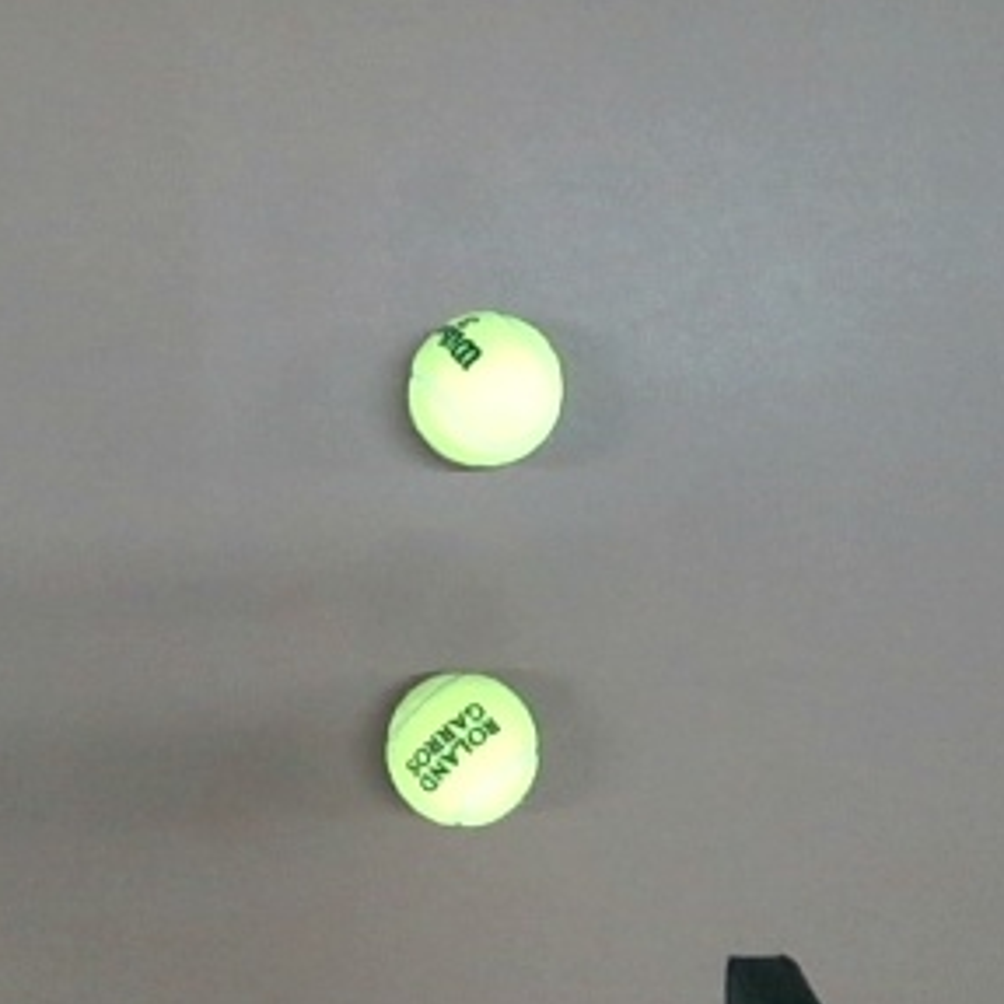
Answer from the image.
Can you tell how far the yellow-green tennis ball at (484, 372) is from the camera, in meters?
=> 0.570 m
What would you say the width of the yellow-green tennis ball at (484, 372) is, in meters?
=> 0.064 m
